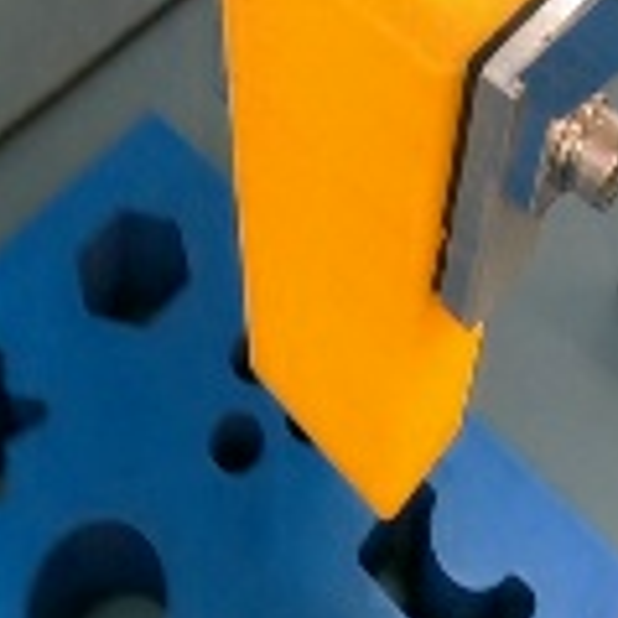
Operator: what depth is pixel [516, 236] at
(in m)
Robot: Roughly 0.128 m
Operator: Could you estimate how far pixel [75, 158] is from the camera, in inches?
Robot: Roughly 15.3 in
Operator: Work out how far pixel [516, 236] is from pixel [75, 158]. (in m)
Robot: Roughly 0.301 m
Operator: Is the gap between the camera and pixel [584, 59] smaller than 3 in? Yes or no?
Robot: No
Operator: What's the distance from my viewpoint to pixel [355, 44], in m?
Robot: Roughly 0.119 m
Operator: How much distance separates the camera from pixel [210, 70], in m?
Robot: Roughly 0.418 m
